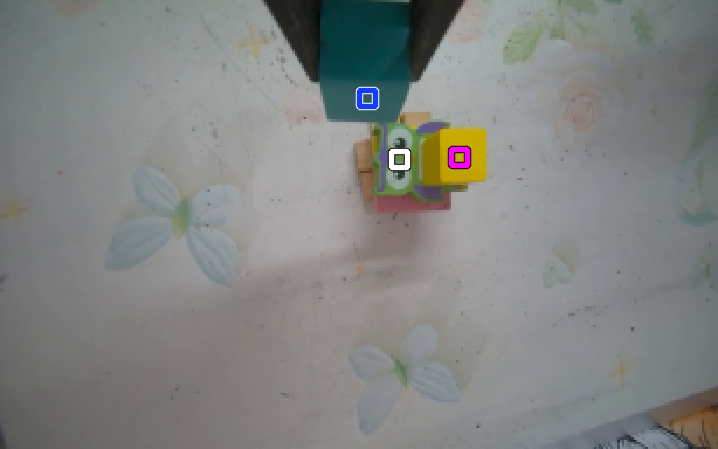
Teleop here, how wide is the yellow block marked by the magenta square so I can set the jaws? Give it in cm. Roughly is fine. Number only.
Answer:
4
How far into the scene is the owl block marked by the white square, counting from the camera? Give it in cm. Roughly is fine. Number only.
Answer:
17
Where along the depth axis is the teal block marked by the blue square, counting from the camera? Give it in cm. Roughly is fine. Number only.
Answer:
9
